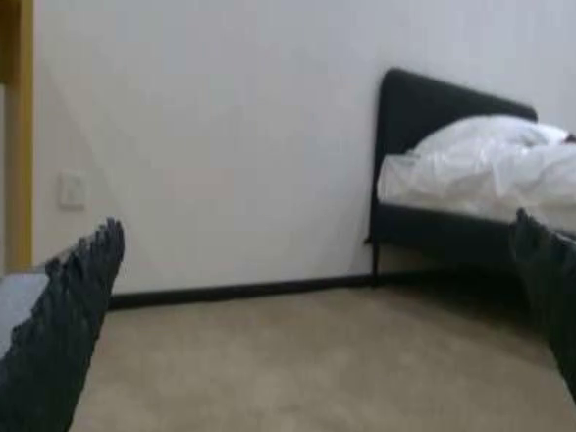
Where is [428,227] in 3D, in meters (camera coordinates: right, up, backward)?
(0.625, -0.039, -2.147)

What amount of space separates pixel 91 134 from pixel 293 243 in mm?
907

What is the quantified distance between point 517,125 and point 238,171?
4.204ft

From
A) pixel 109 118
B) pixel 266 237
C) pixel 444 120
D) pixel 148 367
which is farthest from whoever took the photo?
pixel 444 120

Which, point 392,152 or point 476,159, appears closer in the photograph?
point 476,159

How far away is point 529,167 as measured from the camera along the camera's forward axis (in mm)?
1774

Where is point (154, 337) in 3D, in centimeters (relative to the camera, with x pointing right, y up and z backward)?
(-42.0, -28.8, -150.7)

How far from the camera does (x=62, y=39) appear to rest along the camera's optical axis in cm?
158.5

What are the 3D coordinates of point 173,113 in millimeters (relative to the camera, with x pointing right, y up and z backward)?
(-428, 287, -1810)

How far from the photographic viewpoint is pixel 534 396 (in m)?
1.312

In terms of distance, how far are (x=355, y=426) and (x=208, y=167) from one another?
41.81 inches

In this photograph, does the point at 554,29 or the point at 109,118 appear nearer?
the point at 109,118

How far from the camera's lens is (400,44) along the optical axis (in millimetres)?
2457

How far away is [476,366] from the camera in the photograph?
4.876 ft

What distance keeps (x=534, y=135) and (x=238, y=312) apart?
143.5 centimetres

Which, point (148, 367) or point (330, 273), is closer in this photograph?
point (148, 367)

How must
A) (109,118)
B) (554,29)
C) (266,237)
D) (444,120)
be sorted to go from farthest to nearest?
1. (554,29)
2. (444,120)
3. (266,237)
4. (109,118)

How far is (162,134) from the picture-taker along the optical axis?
1793mm

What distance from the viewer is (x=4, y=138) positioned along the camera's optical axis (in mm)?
1499

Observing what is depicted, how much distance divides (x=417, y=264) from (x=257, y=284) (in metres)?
1.021

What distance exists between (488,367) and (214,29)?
1331 millimetres

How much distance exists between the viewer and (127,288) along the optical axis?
1737 mm

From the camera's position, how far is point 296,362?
1.412 metres
